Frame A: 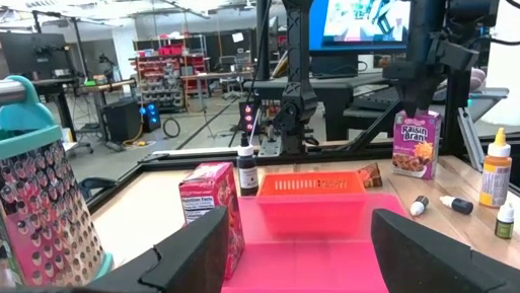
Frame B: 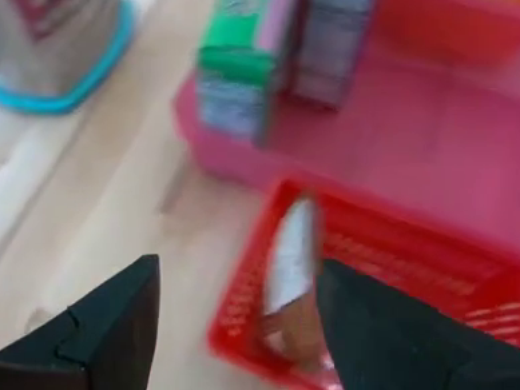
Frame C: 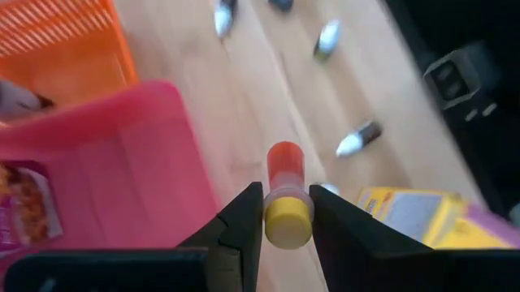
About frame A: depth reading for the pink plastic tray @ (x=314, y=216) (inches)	18.2
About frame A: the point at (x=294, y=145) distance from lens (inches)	31.5
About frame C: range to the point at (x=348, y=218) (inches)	2.9
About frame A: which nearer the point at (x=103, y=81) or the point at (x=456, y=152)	point at (x=456, y=152)
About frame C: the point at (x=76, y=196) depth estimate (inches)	9.9
